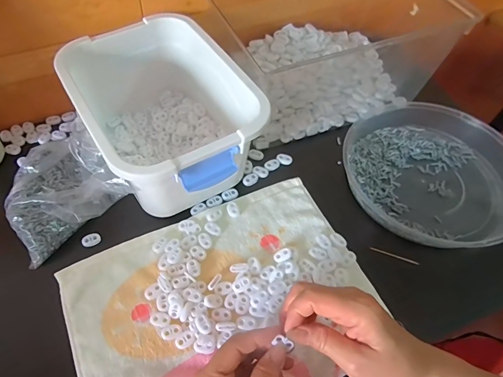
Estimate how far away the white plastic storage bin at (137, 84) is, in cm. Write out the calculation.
Edges: (127, 25), (223, 191)
Physical size ≈ 24.8 cm
Size in the image = √((223 - 127)² + (191 - 25)²) = 192 px
Focal length ≈ 350 px
Depth = focal length · physical size / size in the image = 350 · 24.8 / 192 = 45.2 cm
